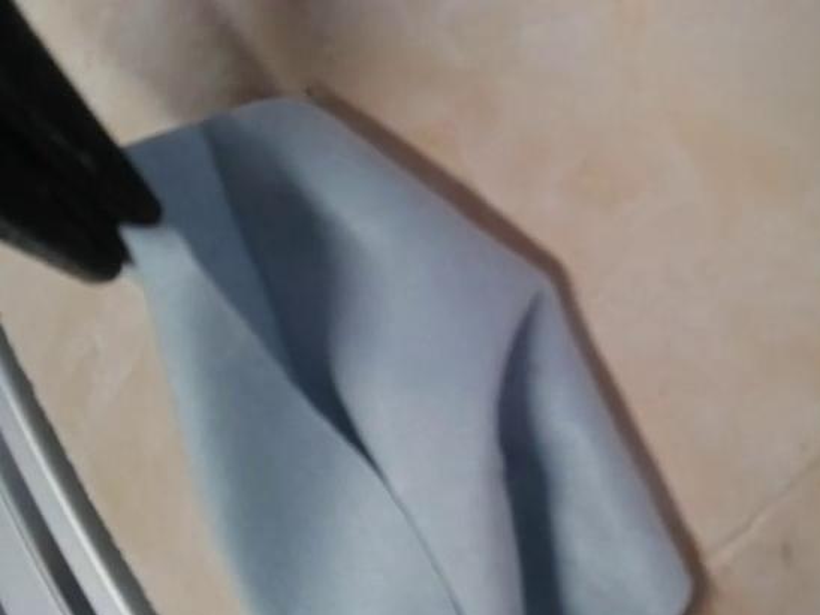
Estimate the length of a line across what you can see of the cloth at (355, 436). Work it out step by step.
Physical size ≈ 5.7 cm
Edge pixels: (207, 506), (572, 336)
Size in the image = sqrt((572 - 207)^2 + (506 - 336)^2) = 403 px
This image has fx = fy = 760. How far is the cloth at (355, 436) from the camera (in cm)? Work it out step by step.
Distance from the camera = focal length * physical size / size in the image = 760 * 5.7 / 403 = 10.7 cm
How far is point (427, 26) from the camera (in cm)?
11.8
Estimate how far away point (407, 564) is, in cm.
10.7
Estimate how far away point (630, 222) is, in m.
0.105
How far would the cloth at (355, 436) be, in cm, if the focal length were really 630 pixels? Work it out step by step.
Distance from the camera = focal length * physical size / size in the image = 630 * 5.7 / 403 = 8.9 cm
